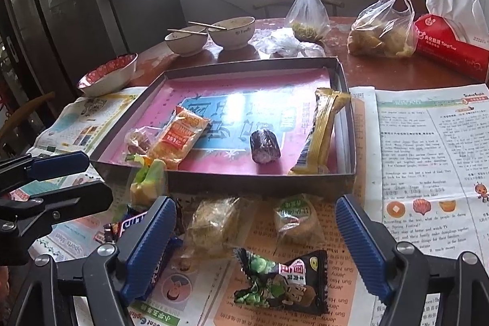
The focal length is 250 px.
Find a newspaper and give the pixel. [453, 157]
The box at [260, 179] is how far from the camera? Approximately 20.1 cm.
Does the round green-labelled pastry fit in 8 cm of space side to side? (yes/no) Yes.
